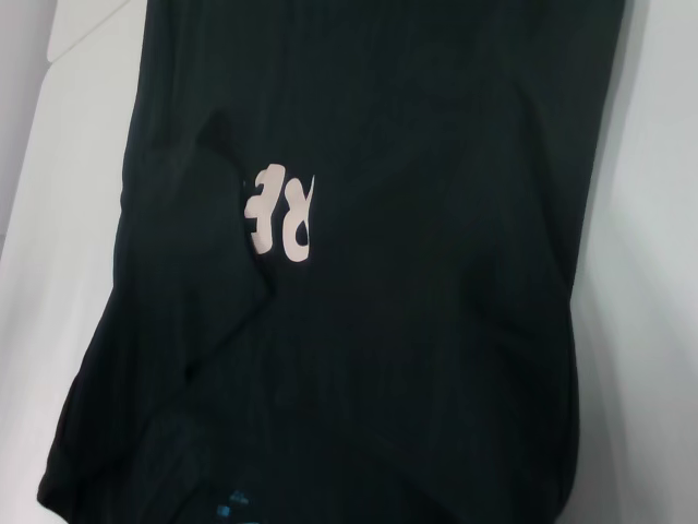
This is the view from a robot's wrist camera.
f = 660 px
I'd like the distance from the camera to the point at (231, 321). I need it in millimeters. 376 millimeters
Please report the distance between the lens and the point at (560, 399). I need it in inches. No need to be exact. 9 inches
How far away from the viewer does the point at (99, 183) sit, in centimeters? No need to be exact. 59 centimeters
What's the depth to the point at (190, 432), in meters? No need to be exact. 0.38 meters
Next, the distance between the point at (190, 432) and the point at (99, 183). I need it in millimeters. 298 millimeters
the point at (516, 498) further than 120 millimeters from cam Yes
